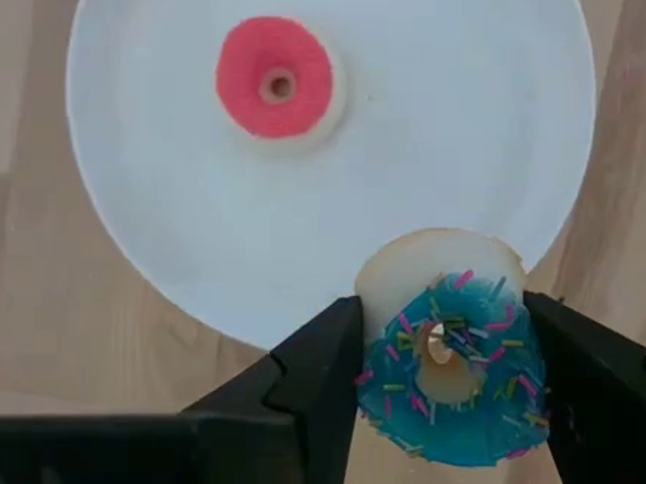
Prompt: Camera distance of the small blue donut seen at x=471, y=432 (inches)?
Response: 3.6 inches.

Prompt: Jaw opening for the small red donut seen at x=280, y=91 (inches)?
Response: 1.7 inches.

